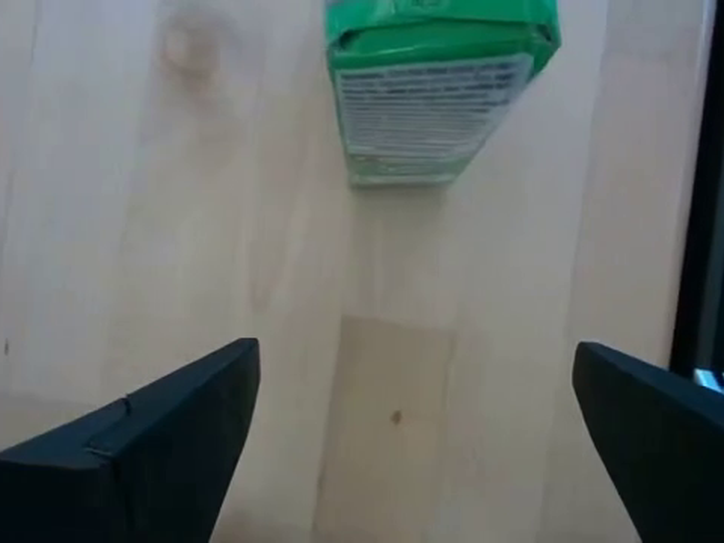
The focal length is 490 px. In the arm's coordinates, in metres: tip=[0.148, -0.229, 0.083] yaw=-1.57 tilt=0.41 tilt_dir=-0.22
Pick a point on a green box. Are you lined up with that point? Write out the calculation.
Green box: pixel (441, 83)
Where the gripper would land: (374, 333)
Error right in the picture ≈ 0.002 m
Error up in the picture ≈ 0.056 m
Picture right, in the arm's axes = (cos(yaw), sin(yaw)) = (cos(-1.57), sin(-1.57)) = (0.001, -1.000)
Picture up, in the arm's axes = (-sin(yaw), cos(yaw)) = (1.000, 0.001)
Move = error right · picture right + error up · picture up = 0.002 · (0.001, -1.000) + 0.056 · (1.000, 0.001) = (0.056, -0.002) m
Target = tip + move = (0.148, -0.229) + (0.056, -0.002) = (0.204, -0.231) m
Length of the move = √(0.056² + (-0.002)²) = 0.056 m
Lined up (within 0.02 m)? 0.056 ≥ 0.02, so no
